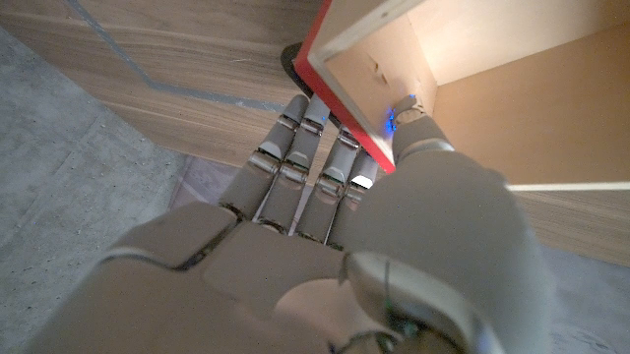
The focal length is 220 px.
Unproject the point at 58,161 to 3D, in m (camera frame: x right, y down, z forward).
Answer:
(-0.514, -0.042, 0.432)

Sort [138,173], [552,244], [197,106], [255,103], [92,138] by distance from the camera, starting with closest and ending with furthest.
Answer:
[255,103], [197,106], [552,244], [92,138], [138,173]

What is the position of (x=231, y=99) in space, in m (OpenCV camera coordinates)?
(-0.129, -0.116, 0.323)

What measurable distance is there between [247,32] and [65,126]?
47.8 cm

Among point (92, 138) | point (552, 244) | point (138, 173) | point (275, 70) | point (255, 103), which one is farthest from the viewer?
point (138, 173)

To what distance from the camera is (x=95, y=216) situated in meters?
0.514

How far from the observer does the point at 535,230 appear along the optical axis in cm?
39.1

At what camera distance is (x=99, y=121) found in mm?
482

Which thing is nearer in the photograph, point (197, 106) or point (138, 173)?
point (197, 106)

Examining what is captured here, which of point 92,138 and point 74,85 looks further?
point 92,138

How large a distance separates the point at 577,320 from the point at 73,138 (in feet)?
3.283

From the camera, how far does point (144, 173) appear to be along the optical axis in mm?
604

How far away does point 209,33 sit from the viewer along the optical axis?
231 millimetres

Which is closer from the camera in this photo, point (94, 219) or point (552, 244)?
point (552, 244)

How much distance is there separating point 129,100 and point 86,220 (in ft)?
0.939

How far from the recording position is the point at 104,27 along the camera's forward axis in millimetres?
270

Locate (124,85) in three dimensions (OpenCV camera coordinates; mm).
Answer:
(-335, -159, 377)

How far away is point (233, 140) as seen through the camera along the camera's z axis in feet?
1.444

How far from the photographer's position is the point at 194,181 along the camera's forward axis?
0.585 m

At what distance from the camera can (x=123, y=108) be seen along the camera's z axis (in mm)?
466

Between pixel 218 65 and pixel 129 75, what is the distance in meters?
0.195

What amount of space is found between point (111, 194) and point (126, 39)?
16.46 inches

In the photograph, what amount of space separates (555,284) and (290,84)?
57.0 cm
